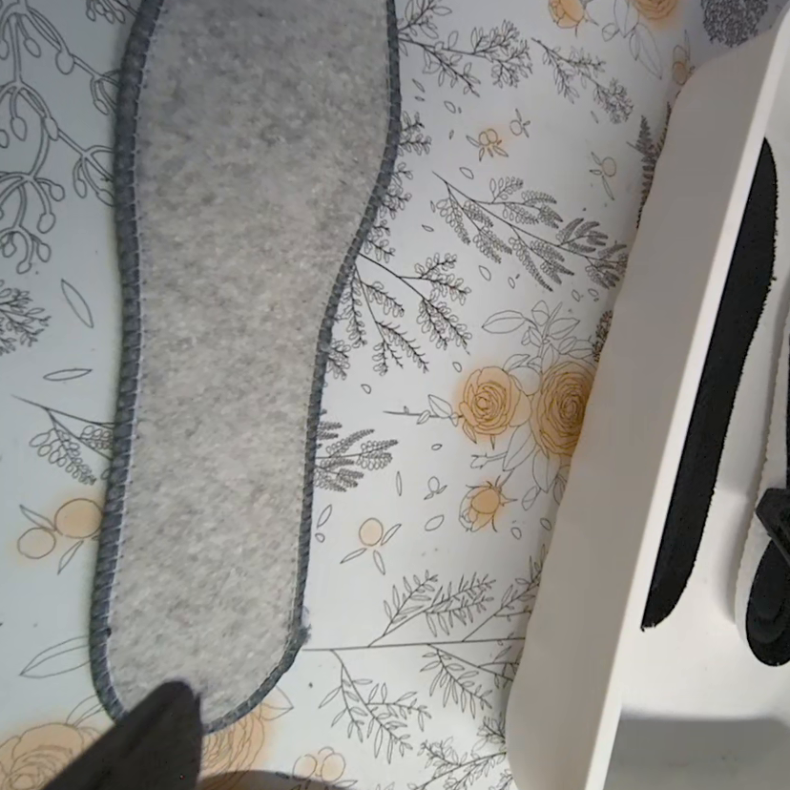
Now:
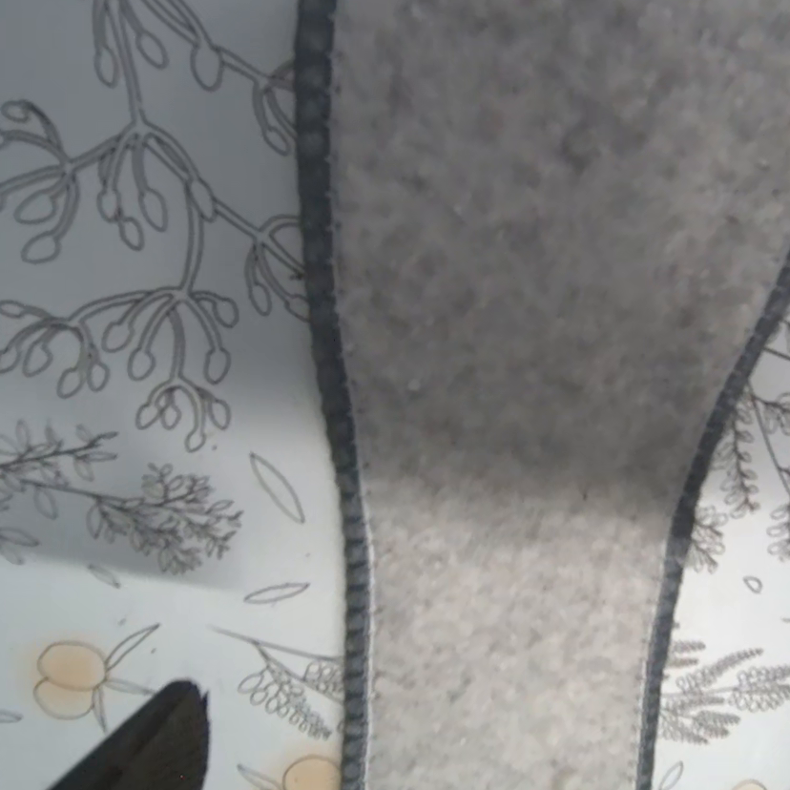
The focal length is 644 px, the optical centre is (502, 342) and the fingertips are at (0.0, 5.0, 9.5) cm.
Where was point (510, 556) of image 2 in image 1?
[228, 342]
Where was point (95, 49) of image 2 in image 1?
out of view
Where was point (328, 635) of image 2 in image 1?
[102, 407]
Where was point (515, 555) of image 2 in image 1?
[232, 342]
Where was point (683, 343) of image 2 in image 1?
[322, 239]
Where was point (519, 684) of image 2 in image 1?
[231, 425]
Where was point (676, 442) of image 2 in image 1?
[320, 289]
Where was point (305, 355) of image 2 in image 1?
[106, 224]
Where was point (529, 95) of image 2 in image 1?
[245, 108]
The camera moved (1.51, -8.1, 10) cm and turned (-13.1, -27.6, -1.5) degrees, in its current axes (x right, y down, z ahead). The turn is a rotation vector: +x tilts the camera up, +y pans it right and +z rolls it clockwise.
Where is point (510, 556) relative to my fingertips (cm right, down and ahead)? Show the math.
In image 1: (228, 342)
Lens distortion: small
Corrected for the turn = (228, 342) rotated by (13.1, 27.6, 1.5) degrees = (554, 192)
Parallax in y = 192 - 556 = -364 px
Pixels from centre = 192 - 342 = -150 px
Depth = (focal length * move down - pixels from centre * move ahead) / parallax = (644 * (-8.1) - (-150) * 10) / (-364) = (-5216.4 - (-1500)) / (-364) = -3716.4 / (-364) = 10.2 cm
Right of the camera ≈ 0.1 cm
Down from the camera ≈ 3.2 cm
Offset = (right, down, depth) - fingertips = (0.1, 3.2, 10.2) - (0.0, 5.0, 9.5) = (0.1, -1.8, 0.7) cm
Between the fingers? maybe
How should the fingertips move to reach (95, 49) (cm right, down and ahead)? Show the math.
In image 1: out of view, so can't triangulate
Estimated depth ≈ 9.1 cm
Right of the camera ≈ -5.8 cm
Down from the camera ≈ -3.9 cm
Offset = (right, down, depth) - fingertips = (-5.8, -3.9, 9.1) - (0.0, 5.0, 9.5) = (-5.8, -8.9, -0.4) cm
Between the fingers? no
